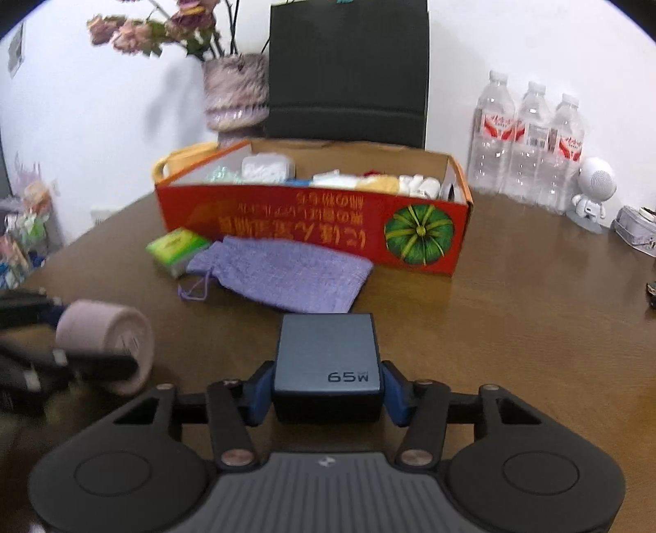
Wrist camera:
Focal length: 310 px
How far does the surface at column 403, row 185 sit from the surface at column 489, row 392, in m? Leave out the unit.
=> 0.261
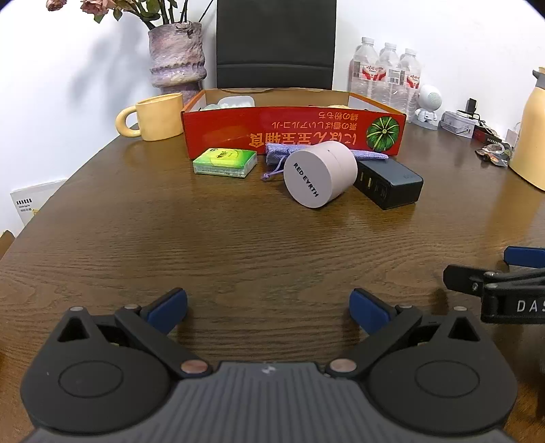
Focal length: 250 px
How far does the surface at column 236, row 330 sit from the surface at column 204, row 104, in m? Leave out the unit.
=> 0.456
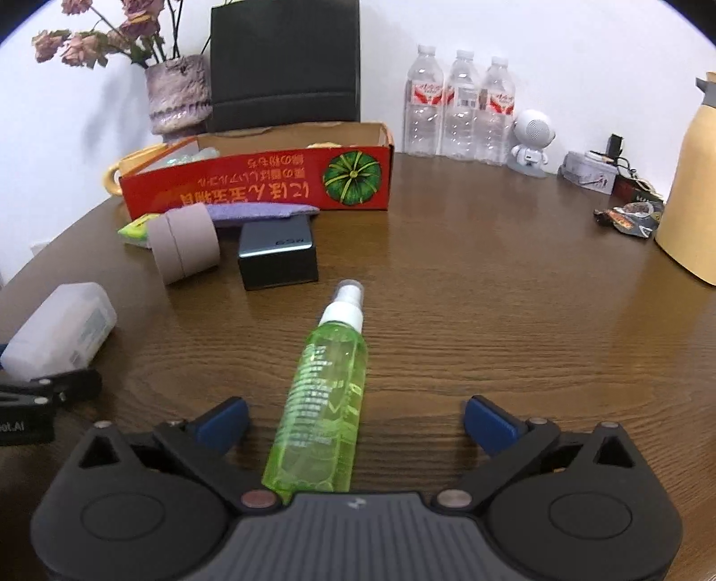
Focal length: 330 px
How far does the surface at column 168, row 418 sit from the surface at column 183, row 437, in m? Leave out the unit.
=> 0.091
